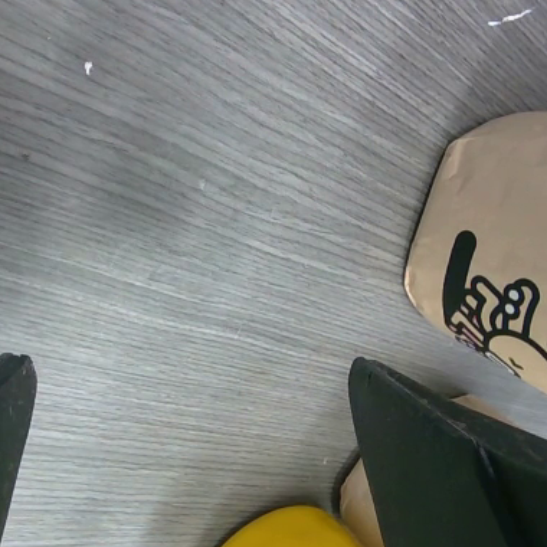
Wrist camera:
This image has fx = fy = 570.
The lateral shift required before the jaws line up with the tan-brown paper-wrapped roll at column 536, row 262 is 4.6 in right.
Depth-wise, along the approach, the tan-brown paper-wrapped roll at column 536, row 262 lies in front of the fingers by 1.9 in.
